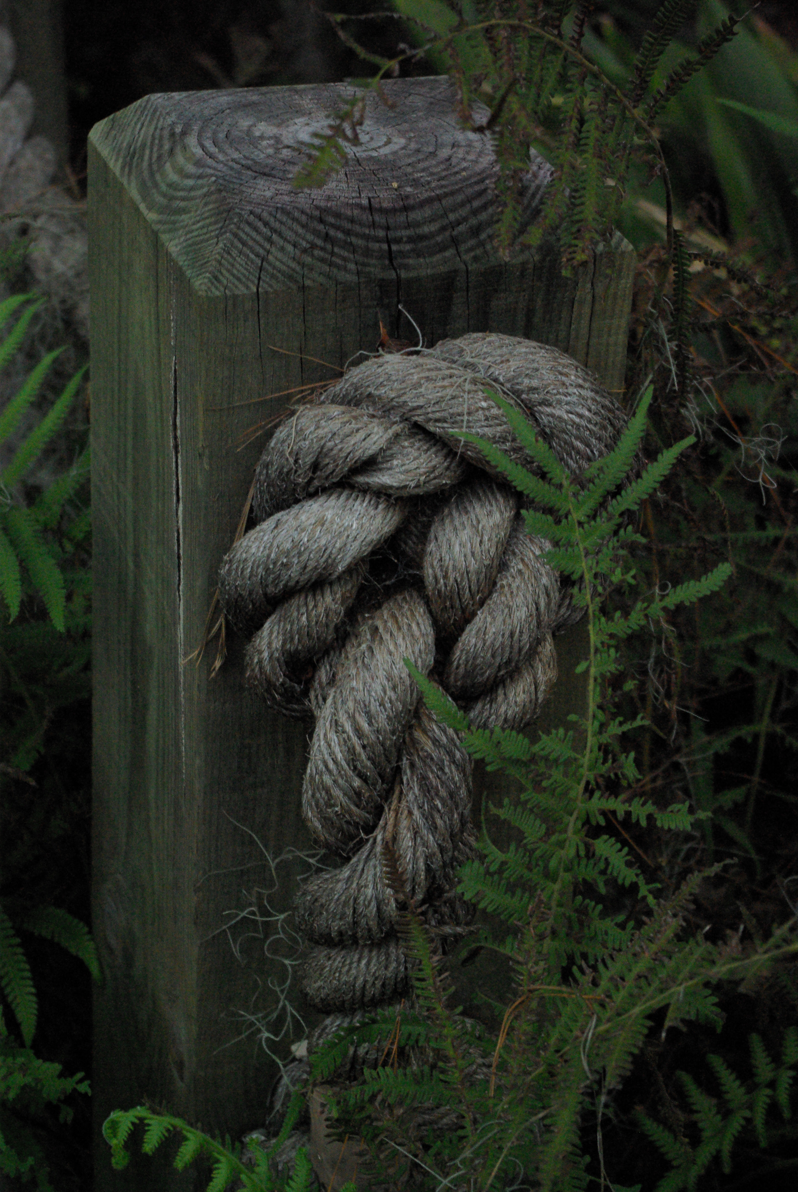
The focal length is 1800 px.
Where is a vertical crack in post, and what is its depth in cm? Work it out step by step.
Location: (179, 529)
Opposite edges: (172, 336), (182, 787)
Apparent span = sqrt((182 - 172)**2 + (787 - 336)**2) = 451 px
True span ~ 19.6 cm
Distance = focal length * true span / apparent span = 1800 * 19.6 / 451 = 78.2 cm
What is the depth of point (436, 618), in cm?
72.6
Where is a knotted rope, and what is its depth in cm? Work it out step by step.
Location: (396, 596)
Opposite edges: (339, 1011), (449, 343)
Apparent span = sqrt((449 - 339)**2 + (1011 - 343)**2) = 677 px
True span ~ 27.1 cm
Distance = focal length * true span / apparent span = 1800 * 27.1 / 677 = 72.1 cm
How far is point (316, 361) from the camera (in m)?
0.754
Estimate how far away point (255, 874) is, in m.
0.826
